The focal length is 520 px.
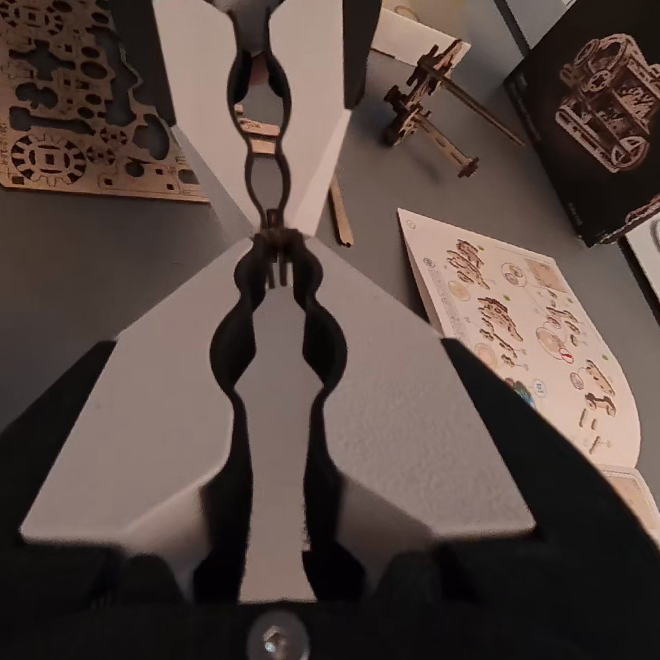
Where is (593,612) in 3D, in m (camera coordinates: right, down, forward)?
(0.028, 0.030, 0.062)

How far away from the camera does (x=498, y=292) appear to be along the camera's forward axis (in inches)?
12.96

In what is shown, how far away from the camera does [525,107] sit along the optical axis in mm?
481

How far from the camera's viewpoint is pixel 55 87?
23.3cm

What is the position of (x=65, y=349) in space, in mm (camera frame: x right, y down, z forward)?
(-100, 6, 189)

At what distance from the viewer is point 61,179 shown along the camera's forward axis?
214 millimetres

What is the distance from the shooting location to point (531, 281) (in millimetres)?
359

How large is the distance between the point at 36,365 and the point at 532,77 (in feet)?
1.59

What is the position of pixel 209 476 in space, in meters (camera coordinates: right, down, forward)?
(-0.017, 0.019, 0.071)

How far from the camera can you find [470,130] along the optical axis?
430 millimetres

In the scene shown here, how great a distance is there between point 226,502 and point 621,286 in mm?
435

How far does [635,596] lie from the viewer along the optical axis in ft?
0.21

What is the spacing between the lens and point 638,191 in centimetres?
39.3

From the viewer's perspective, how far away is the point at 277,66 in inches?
6.51
